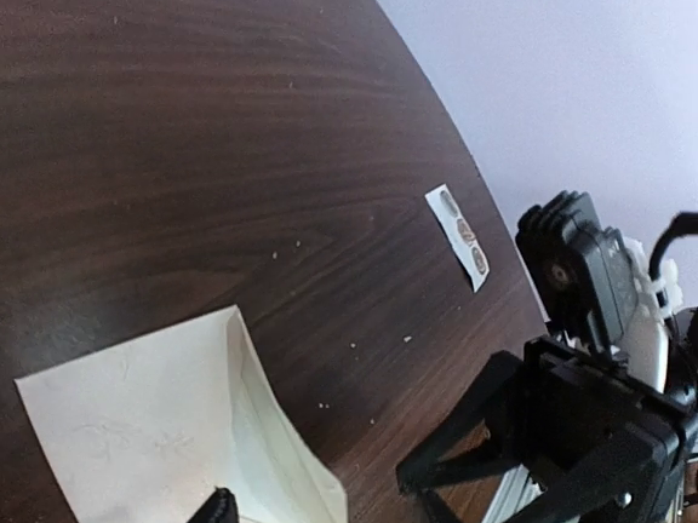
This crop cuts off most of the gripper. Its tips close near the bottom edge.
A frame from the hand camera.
- How far forward along the approach axis does the white sticker strip at (457, 229) sit relative to the gripper's fingertips?
- 13.8 inches
- The white sticker strip at (457, 229) left of the gripper? True or false?
- false
- Distance from the end of the fingers to the envelope at (166, 417), please.
- 3.8 inches
